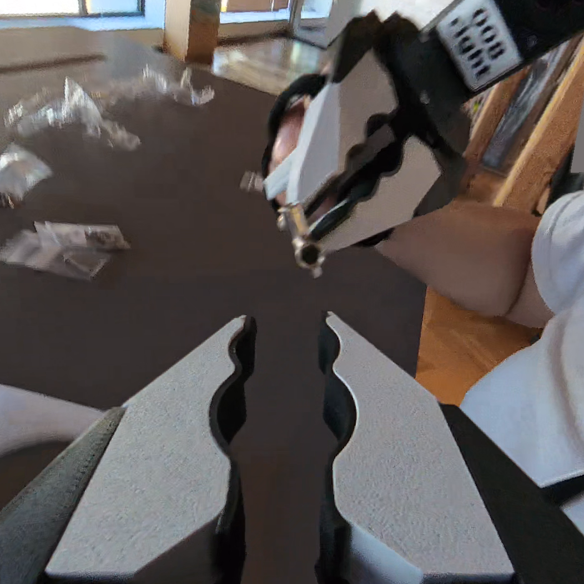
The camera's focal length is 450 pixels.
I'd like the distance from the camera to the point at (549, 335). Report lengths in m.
Roughly 0.283 m.

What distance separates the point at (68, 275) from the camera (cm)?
Looks like 31.7 cm.

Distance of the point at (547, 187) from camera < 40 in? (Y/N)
N

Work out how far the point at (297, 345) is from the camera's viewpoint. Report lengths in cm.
Around 31.7 cm.

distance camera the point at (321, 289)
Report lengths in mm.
Approximately 388 mm.

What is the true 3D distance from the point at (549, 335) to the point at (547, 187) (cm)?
About 274.4 cm.

